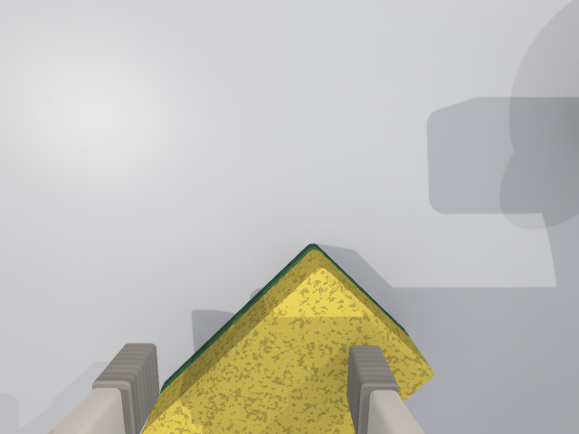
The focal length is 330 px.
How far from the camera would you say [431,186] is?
12.1cm

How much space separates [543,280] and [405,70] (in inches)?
3.88

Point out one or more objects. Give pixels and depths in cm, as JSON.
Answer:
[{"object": "sponge", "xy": [287, 359], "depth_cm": 10.4}]

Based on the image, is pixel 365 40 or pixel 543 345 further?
pixel 543 345

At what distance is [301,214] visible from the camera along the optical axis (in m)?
0.121

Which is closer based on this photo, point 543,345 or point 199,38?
point 199,38

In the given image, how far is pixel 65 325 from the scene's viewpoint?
0.416 ft

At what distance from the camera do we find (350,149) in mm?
116

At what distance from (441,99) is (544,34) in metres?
0.039

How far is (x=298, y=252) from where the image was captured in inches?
4.89

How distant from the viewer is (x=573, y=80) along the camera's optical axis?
11.4 centimetres

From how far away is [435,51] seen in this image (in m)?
0.110

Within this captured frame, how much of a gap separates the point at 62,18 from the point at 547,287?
0.647 ft

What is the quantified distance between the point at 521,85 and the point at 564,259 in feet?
0.228

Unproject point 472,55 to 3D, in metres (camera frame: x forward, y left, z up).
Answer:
(0.111, -0.061, 0.054)

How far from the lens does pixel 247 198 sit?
119 millimetres

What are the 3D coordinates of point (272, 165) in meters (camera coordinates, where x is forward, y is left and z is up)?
(0.116, 0.006, 0.018)
